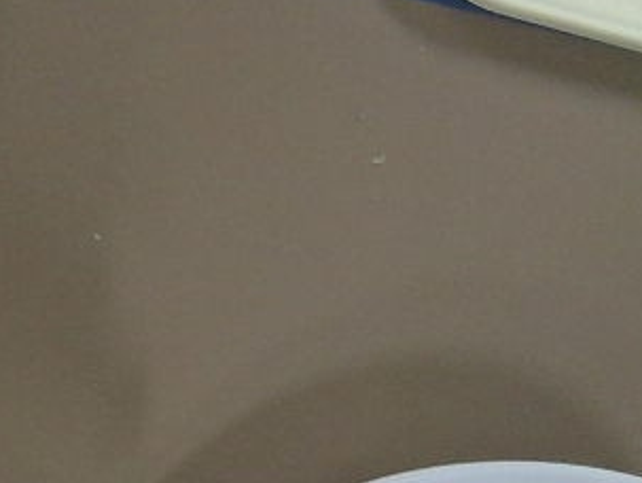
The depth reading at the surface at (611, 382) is 27 cm.
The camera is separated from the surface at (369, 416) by 25 cm.
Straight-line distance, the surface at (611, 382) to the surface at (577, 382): 1 cm.
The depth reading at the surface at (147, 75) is 24 cm.
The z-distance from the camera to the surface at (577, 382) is 27 cm.
